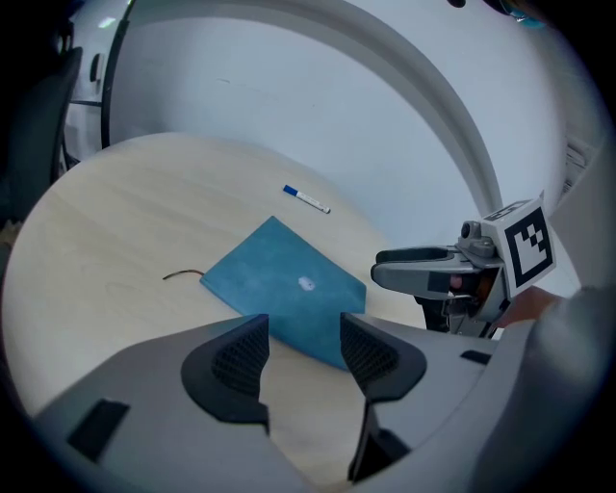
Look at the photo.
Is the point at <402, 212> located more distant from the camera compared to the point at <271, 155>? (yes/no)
yes

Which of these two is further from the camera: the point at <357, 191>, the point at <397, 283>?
The point at <357, 191>, it's more distant.

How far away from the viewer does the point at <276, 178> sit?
42.1 centimetres or so.

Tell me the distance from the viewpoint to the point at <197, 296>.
Approximately 13.1 centimetres.

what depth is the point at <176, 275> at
Around 13.0 centimetres.

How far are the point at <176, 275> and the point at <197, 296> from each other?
They're about 3.6 centimetres apart.

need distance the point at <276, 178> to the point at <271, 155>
Estimated: 25.7 centimetres.

